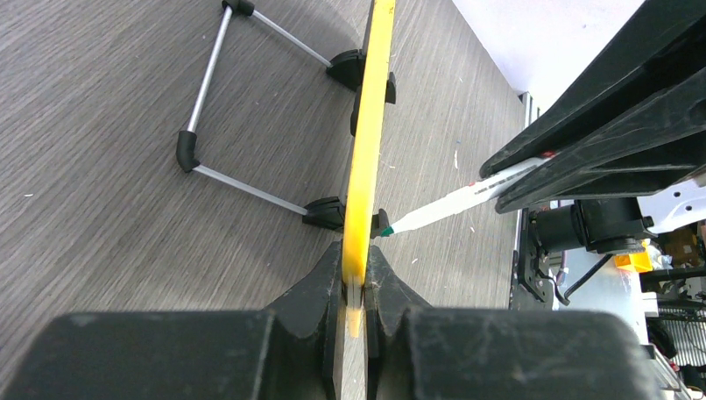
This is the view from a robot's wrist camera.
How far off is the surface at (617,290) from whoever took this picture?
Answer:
Around 30.9 inches
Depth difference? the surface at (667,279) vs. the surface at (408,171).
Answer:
Around 99.9 inches
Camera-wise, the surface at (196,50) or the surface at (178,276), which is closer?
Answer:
The surface at (178,276)
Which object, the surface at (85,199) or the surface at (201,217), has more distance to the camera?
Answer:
The surface at (201,217)
